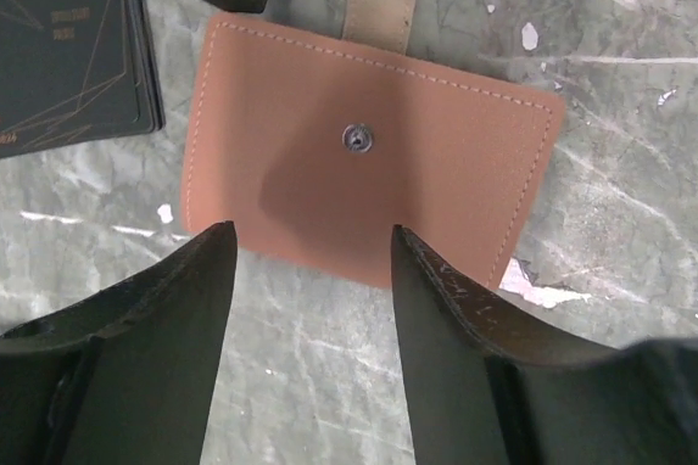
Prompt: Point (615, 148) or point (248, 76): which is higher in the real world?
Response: It's point (248, 76).

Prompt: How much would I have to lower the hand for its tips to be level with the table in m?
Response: I'd estimate 0.040m.

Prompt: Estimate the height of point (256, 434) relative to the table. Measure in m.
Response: It's 0.000m up.

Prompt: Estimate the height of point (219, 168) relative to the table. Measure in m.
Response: Its height is 0.031m.

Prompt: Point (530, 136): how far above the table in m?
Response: Its height is 0.023m.

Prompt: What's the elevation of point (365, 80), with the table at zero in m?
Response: Its height is 0.027m.

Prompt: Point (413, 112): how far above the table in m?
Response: Its height is 0.026m.

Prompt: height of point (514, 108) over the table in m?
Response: Its height is 0.023m.

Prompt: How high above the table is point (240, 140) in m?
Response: Its height is 0.030m.

